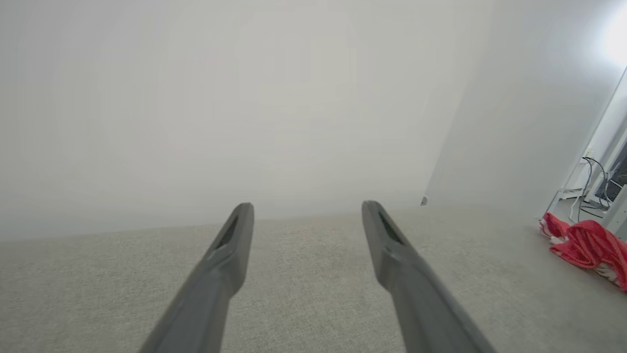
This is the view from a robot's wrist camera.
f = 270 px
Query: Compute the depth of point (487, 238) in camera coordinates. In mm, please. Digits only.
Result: 415
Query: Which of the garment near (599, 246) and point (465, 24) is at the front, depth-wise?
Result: garment near (599, 246)
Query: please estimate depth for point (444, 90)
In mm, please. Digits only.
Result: 605
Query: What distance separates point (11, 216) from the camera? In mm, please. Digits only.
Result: 368
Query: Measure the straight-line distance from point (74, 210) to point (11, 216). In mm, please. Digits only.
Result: 79
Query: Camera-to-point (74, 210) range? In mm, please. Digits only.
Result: 400
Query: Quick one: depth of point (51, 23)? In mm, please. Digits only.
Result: 295
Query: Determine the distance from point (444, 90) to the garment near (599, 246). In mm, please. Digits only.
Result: 387
